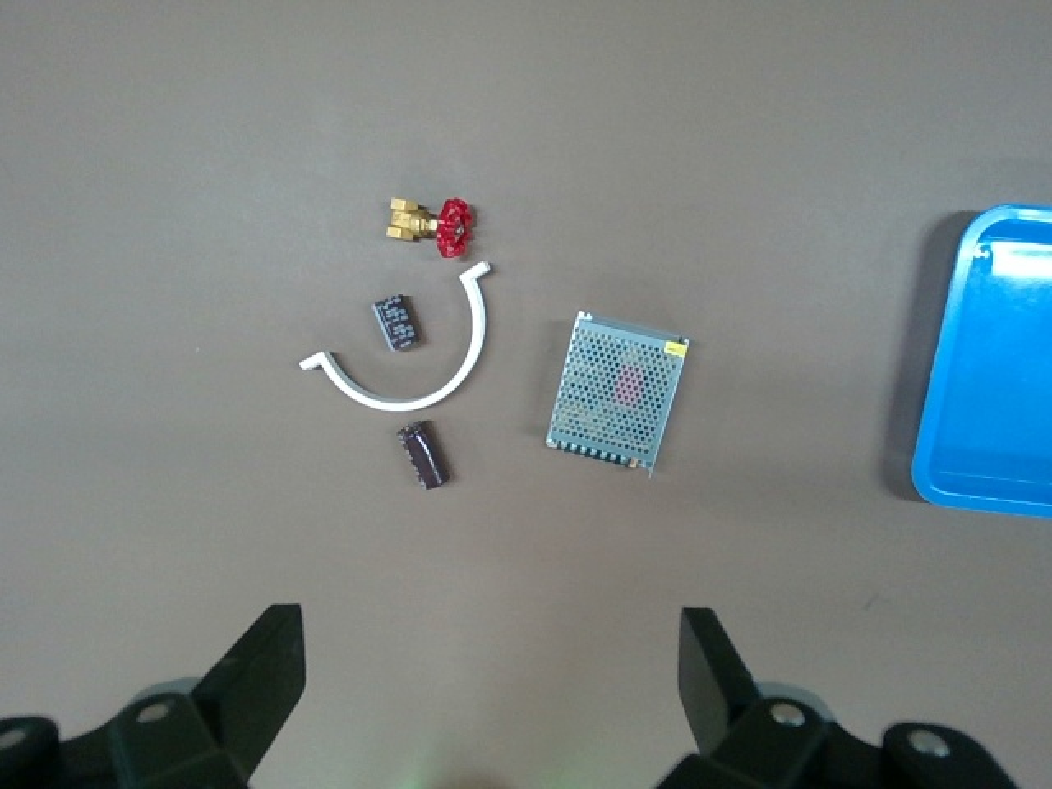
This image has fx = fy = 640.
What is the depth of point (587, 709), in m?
0.661
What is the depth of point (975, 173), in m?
0.547
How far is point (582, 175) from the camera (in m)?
0.568
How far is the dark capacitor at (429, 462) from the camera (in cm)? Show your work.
True size ≈ 6.4 cm
Opposite edges: (412, 424), (440, 486)
Size in the image = √((440 − 412)² + (486 − 424)²) = 68 px
Distance from the camera = focal length × true size / size in the image = 640 × 6.4 / 68 = 60.2 cm
